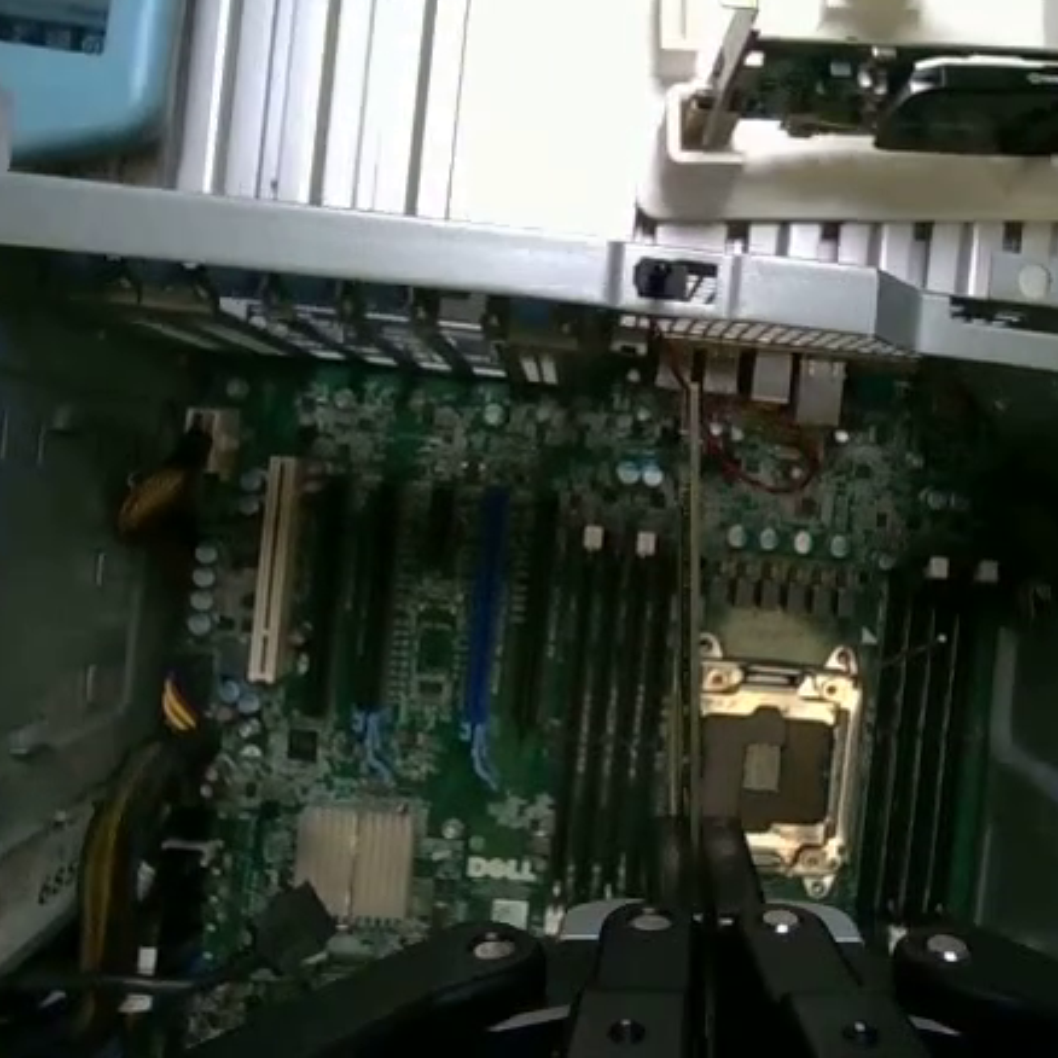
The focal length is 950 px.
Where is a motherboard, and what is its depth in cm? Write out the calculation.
Pixel: (436, 665)
Endpoints: (169, 669), (966, 656)
Size in the image = √((966 − 169)² + (669 − 656)²) = 797 px
True size ≈ 31.1 cm
Distance from the camera = focal length × true size ÷ size in the image = 950 × 31.1 ÷ 797 = 37.1 cm
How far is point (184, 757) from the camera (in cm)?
30.7
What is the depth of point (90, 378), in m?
0.294
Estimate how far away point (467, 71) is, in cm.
39.6
